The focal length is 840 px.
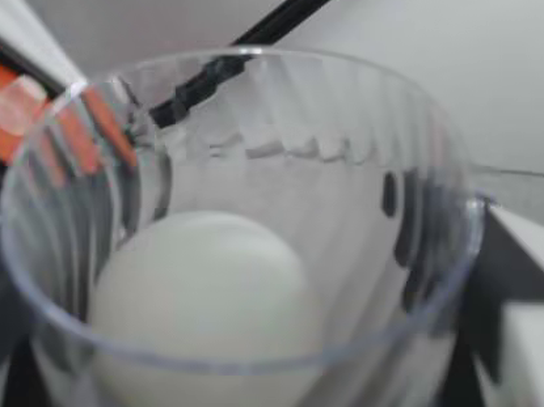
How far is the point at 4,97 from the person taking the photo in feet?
2.32

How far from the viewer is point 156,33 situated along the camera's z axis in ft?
2.89

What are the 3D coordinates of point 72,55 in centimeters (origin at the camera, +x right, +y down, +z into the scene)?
(-21.8, -16.2, 90.6)

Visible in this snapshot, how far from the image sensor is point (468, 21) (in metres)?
0.80

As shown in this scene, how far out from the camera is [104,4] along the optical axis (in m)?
0.88

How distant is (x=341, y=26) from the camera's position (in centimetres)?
82.1

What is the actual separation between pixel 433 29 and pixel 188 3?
0.822ft

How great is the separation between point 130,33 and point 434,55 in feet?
1.04

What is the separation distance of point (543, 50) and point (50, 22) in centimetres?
50.8

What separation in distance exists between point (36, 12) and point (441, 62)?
1.412 feet

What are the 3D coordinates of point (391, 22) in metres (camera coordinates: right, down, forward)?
(0.115, -0.175, 0.813)

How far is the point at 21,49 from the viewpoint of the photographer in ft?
2.65

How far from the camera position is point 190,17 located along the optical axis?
2.844 ft

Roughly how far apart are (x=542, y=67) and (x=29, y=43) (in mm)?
503

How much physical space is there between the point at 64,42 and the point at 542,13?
1.609 ft

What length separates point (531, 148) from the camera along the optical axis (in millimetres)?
843

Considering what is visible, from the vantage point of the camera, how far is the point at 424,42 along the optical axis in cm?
81.5

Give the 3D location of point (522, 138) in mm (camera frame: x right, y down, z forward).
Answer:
(248, -65, 840)
